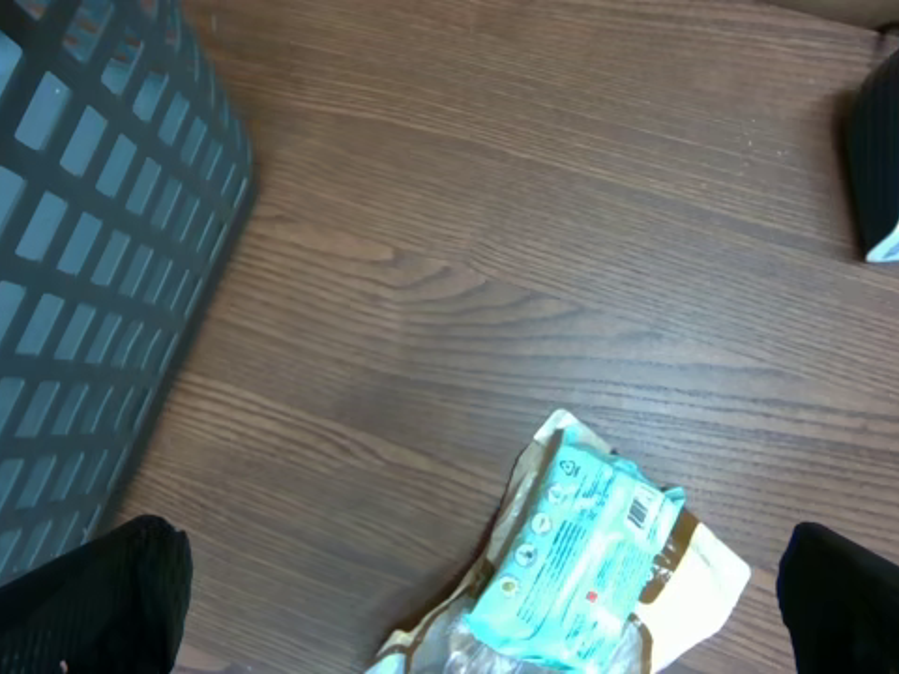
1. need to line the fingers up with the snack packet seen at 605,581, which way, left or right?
right
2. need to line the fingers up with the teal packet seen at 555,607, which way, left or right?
right
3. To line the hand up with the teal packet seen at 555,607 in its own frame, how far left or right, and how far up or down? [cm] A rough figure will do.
right: 5 cm, down: 20 cm
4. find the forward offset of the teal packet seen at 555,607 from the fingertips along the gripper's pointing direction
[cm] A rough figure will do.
approximately 16 cm
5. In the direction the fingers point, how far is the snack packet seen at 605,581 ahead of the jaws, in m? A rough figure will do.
approximately 0.17 m
